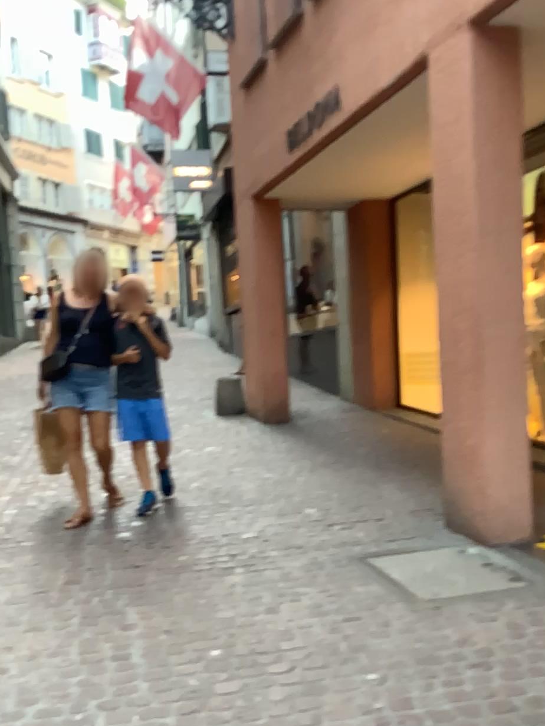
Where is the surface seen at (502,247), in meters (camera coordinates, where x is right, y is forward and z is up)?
(1.18, 4.74, 0.59)

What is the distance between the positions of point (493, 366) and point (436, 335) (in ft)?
1.18

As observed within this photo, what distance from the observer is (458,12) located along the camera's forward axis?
183 inches

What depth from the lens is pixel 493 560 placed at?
14.8 feet

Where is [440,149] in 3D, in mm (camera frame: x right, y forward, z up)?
(880, 4890, 1107)

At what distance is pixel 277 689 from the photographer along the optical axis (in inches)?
122

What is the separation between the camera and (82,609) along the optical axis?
4033 millimetres

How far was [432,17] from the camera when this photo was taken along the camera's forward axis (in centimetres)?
501

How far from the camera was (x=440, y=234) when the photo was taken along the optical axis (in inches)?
189

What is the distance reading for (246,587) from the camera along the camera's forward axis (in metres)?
4.22

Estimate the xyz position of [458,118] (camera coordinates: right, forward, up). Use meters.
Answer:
(0.95, 4.79, 1.24)

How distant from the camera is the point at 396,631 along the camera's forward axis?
3570 millimetres

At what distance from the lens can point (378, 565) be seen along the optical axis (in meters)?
4.48
